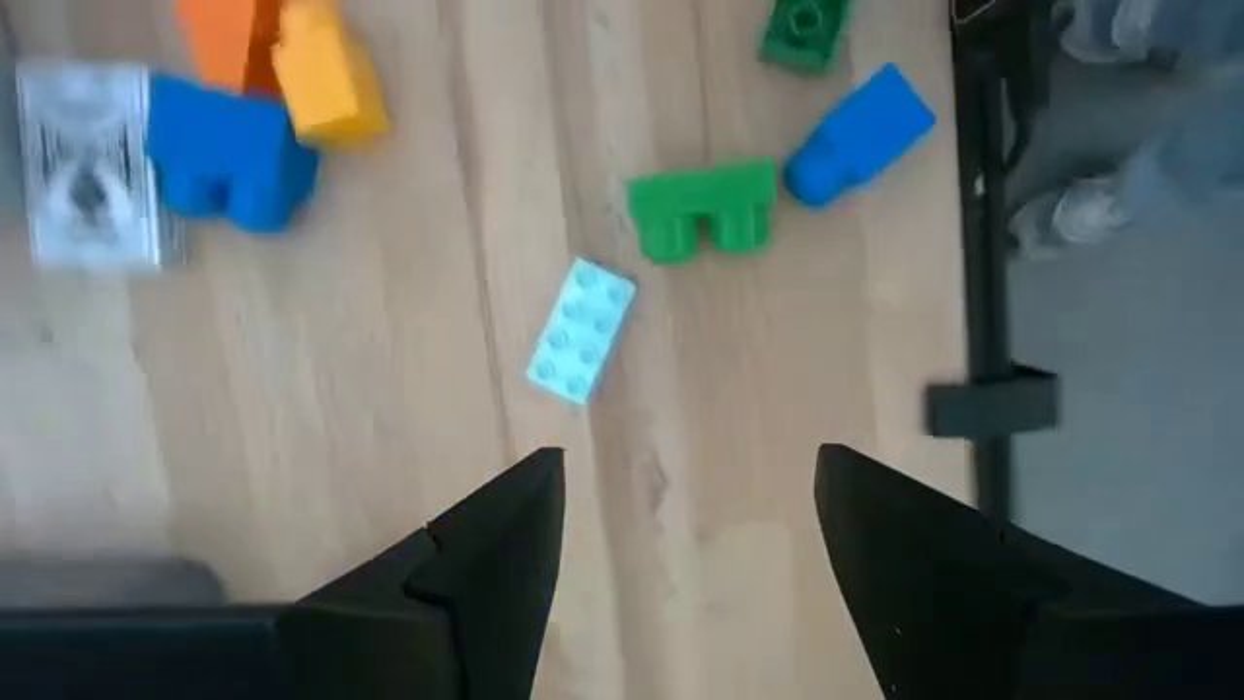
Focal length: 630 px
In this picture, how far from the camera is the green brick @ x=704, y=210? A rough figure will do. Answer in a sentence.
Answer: From the viewpoint of this photo, the green brick @ x=704, y=210 is 27 cm away.
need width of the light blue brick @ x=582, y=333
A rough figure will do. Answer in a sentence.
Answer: From the image, the width of the light blue brick @ x=582, y=333 is estimated at 3 cm.
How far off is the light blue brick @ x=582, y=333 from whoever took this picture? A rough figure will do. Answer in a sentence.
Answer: From where the picture was taken, the light blue brick @ x=582, y=333 is about 30 cm away.
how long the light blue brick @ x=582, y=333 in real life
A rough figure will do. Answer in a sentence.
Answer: Physically, the light blue brick @ x=582, y=333 is about 7 cm in length.
